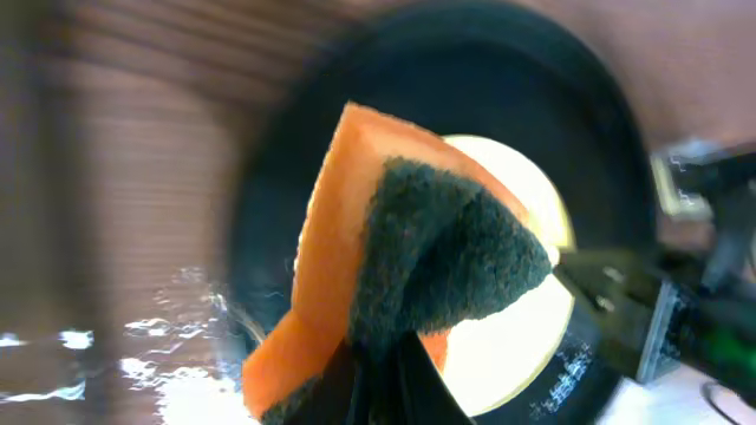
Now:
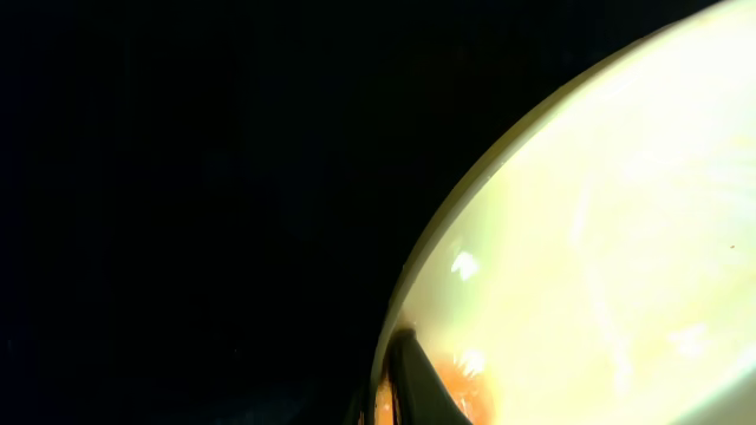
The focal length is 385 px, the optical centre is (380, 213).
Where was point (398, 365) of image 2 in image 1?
on the gripper
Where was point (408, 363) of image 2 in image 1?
on the gripper
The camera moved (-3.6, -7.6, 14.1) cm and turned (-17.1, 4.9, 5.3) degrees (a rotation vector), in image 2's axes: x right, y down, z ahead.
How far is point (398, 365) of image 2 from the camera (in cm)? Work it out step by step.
Match in image 1: it moves with the camera, so can't triangulate
Estimated depth: about 7.4 cm
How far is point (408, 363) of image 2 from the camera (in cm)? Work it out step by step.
Match in image 1: it moves with the camera, so can't triangulate
Estimated depth: about 7.3 cm
